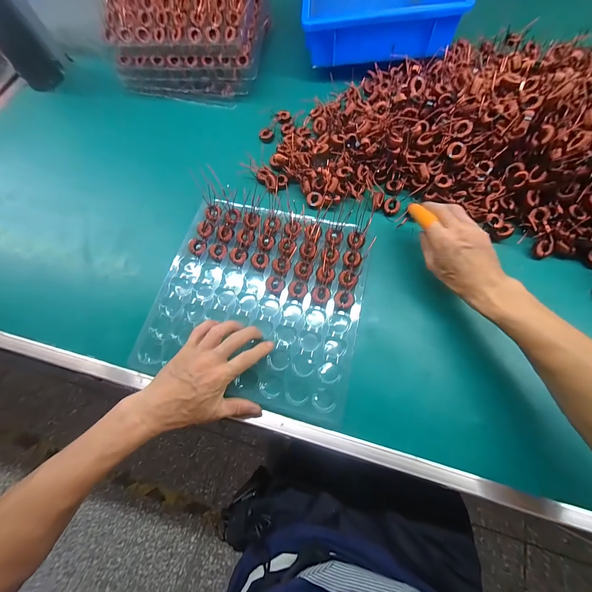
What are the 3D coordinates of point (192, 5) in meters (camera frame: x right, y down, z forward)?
(-0.191, -0.536, 0.485)

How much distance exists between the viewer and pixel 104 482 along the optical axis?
888 millimetres

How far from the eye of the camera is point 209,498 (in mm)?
880

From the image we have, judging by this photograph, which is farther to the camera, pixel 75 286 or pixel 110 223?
pixel 110 223

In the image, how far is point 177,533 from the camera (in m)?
0.851

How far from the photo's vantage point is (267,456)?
930 mm

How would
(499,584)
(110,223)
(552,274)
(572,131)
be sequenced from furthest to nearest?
(499,584)
(110,223)
(552,274)
(572,131)

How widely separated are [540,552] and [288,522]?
39.14 inches

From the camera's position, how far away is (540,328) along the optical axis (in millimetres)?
283

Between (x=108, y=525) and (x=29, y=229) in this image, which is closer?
(x=29, y=229)

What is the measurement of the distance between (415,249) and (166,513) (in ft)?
3.624

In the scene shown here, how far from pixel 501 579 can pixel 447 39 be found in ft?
4.684

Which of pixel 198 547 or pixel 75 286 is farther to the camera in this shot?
pixel 198 547

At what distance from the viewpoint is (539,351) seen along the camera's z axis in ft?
0.917

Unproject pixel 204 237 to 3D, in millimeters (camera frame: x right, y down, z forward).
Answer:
(-144, -92, 414)

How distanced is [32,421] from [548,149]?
2.002 meters

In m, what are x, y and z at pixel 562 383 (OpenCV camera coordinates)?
(0.269, 0.088, 0.265)

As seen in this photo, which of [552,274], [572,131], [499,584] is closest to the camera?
[572,131]

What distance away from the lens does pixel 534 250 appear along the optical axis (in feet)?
1.313

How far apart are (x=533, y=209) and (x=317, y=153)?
0.340 metres

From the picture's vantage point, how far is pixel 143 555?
0.828 metres

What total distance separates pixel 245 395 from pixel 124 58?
0.691 meters

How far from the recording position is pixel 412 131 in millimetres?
409
